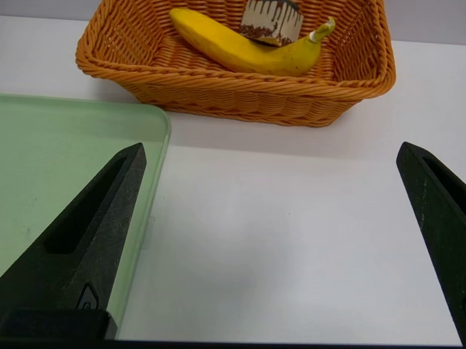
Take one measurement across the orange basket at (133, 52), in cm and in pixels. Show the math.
Real size ≈ 29.1 cm
Opposite edges: (76, 54), (392, 54)
Size in the image = 392 - 76 = 316 px
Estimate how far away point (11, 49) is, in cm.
44.0
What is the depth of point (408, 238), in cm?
30.0
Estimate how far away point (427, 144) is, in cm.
36.2
